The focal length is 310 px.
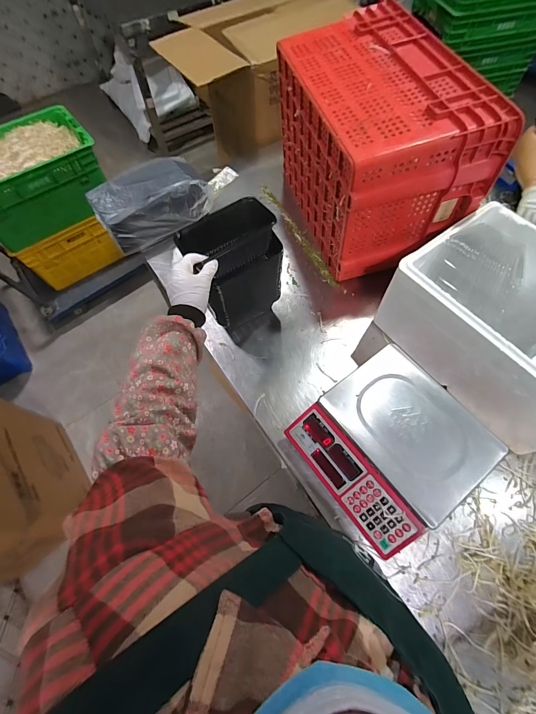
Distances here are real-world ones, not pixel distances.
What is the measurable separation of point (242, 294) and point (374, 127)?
45.7 centimetres

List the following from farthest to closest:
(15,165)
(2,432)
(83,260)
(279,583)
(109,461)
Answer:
(83,260) > (15,165) > (2,432) > (109,461) > (279,583)

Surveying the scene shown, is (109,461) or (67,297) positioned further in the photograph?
(67,297)

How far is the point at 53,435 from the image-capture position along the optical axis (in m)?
1.391

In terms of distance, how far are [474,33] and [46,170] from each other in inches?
80.09

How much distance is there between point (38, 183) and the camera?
1356mm

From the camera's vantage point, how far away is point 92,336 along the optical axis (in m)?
1.795

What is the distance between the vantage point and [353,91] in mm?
672

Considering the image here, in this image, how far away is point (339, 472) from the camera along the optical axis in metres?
0.630

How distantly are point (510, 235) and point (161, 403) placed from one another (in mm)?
830

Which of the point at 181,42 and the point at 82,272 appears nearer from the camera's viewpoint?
the point at 181,42

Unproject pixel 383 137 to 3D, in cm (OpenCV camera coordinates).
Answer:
(22.4, -42.5, 60.3)

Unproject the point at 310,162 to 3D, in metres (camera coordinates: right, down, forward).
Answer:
(0.112, -0.506, 0.813)

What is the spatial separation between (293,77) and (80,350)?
165.0cm

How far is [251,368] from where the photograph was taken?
2.607 ft

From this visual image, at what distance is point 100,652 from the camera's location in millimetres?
164

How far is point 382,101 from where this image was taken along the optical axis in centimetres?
64.6

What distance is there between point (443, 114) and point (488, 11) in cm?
148.0

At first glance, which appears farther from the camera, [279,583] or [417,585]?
[417,585]

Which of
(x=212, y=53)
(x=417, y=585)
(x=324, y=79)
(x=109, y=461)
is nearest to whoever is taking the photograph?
(x=109, y=461)

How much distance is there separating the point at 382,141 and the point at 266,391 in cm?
57.2

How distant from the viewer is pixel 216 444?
1.487 m

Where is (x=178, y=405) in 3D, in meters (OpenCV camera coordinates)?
(-0.125, 0.068, 0.437)
